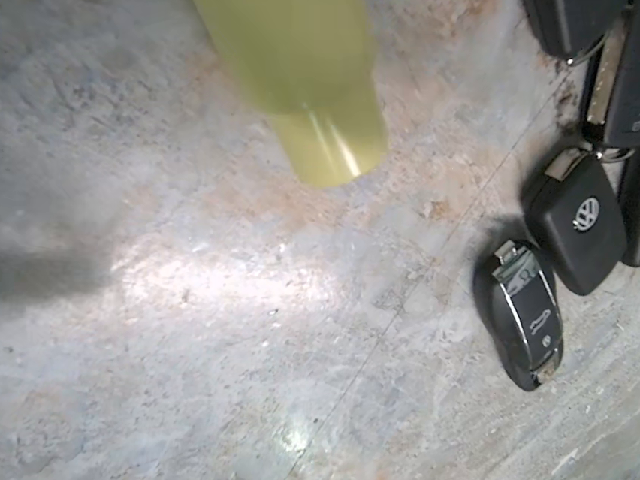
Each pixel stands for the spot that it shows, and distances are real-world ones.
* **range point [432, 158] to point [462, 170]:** 0.5 in
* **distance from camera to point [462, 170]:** 6.3 in
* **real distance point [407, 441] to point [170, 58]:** 6.5 in
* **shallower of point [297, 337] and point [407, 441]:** point [297, 337]
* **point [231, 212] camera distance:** 5.3 in
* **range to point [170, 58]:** 4.5 in
